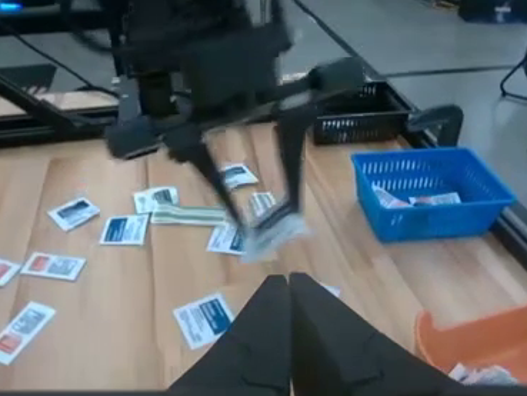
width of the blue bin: 15.8 cm
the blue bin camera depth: 57.9 cm
